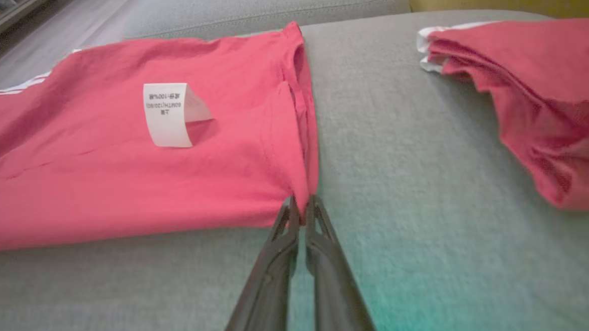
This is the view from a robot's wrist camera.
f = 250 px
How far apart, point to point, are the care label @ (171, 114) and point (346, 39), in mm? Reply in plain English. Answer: Between the care label @ (171, 114) and point (346, 39), the distance is 183 millimeters.
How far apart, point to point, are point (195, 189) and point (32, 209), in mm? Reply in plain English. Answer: Between point (195, 189) and point (32, 209), the distance is 93 millimeters.
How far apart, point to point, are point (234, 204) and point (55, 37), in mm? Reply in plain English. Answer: Between point (234, 204) and point (55, 37), the distance is 2336 millimeters.
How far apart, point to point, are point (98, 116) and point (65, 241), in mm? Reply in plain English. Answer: Between point (98, 116) and point (65, 241), the distance is 114 millimeters.
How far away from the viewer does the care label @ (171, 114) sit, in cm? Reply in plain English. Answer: The range from the camera to the care label @ (171, 114) is 13.4 centimeters.
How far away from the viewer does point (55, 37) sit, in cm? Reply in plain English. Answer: Looking through the camera, point (55, 37) is about 163.7 centimeters away.
